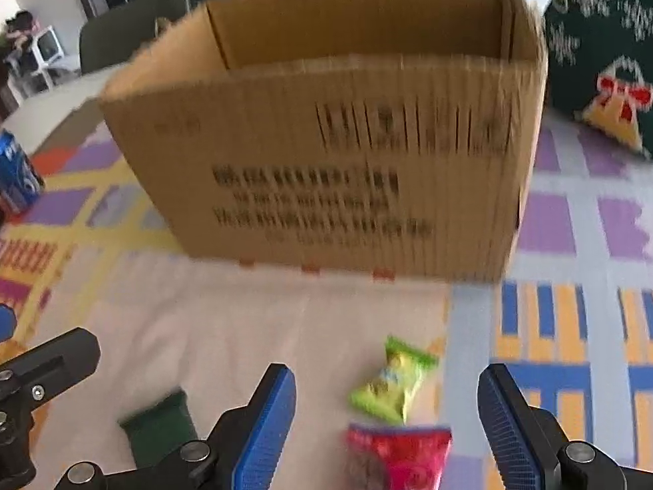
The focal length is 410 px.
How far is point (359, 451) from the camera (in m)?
0.19
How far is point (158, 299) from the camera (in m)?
0.27
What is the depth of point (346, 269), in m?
0.27
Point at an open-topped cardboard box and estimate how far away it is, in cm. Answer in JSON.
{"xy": [327, 174], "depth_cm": 19.7}
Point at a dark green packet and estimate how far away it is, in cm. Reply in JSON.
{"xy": [162, 422], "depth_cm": 20.5}
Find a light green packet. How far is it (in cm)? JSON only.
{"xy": [395, 377], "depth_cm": 21.2}
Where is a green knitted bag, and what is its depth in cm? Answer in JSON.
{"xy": [628, 24], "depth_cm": 24.4}
